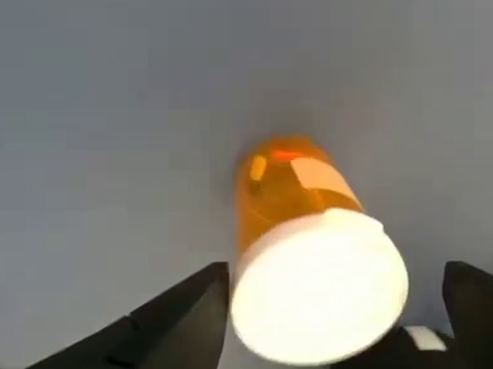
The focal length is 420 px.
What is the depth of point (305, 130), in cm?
15.0
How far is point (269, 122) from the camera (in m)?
0.146
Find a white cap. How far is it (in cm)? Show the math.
Pixel: (320, 272)
Endpoints: (231, 313), (404, 266)
Span in pixels = √((404 − 231)² + (313 − 266)²) = 179 px
Actual span ≈ 4.5 cm
Distance from the camera = focal length × actual span ÷ span in pixels = 420 × 4.5 ÷ 179 = 10.6 cm
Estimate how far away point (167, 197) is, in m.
0.155
